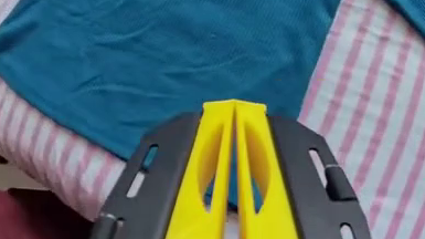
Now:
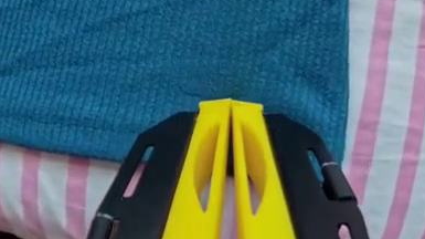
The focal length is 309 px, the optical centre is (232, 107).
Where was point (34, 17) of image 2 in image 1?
[155, 113]
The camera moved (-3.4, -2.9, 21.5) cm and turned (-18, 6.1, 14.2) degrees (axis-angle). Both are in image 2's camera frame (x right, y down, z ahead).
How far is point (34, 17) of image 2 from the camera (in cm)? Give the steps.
In image 1: (155, 113)
Lens distortion: too large to triangulate
Estimated depth ≈ 15.9 cm
